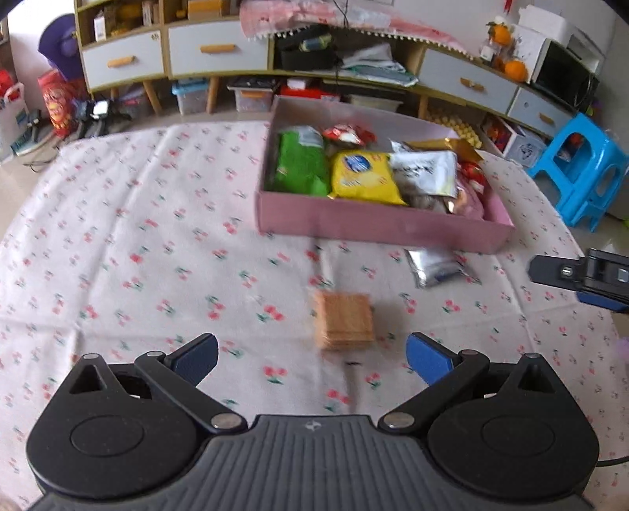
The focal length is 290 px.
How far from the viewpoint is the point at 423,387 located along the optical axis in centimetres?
18.5

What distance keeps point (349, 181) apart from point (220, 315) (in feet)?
0.47

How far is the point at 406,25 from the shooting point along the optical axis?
2.429ft

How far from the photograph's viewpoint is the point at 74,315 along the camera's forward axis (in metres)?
0.18

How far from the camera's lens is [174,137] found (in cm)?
32.3

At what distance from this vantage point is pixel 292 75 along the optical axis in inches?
34.59

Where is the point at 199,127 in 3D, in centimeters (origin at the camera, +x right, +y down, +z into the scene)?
(-15.1, -18.6, 34.0)

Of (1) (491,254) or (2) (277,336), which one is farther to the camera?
(1) (491,254)

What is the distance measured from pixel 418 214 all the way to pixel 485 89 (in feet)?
3.68

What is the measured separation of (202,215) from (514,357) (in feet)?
1.02

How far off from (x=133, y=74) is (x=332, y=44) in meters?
0.75

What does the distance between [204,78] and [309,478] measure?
4.001ft

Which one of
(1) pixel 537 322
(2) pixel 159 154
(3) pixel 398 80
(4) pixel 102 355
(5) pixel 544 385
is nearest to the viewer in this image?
(5) pixel 544 385

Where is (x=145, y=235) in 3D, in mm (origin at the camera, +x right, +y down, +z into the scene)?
(-148, -28, 231)

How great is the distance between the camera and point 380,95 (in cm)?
95.2

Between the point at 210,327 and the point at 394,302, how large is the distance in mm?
141

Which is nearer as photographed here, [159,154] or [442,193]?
[442,193]

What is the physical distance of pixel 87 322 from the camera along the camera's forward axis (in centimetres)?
17.7

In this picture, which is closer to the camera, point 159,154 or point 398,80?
point 159,154

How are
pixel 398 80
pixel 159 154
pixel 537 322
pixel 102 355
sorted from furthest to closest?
1. pixel 398 80
2. pixel 159 154
3. pixel 537 322
4. pixel 102 355

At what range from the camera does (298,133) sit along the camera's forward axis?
266 mm

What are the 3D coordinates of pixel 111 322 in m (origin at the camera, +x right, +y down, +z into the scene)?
(-0.152, 0.042, 0.181)

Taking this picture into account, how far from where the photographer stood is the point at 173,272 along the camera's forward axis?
8.38 inches
